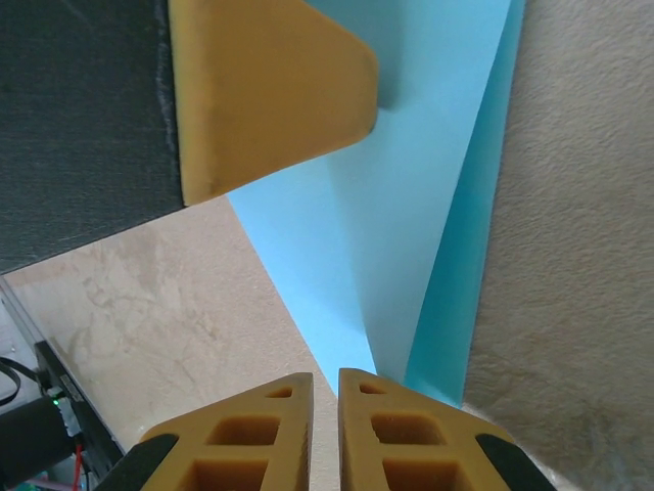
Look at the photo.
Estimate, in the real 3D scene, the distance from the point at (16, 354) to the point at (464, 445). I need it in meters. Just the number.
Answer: 0.708
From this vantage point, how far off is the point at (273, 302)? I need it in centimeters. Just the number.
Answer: 13.5
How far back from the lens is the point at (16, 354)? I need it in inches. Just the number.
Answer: 22.7
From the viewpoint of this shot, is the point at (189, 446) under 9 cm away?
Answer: yes
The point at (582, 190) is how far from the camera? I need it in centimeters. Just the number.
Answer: 6.8
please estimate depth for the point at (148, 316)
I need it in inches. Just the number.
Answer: 8.4
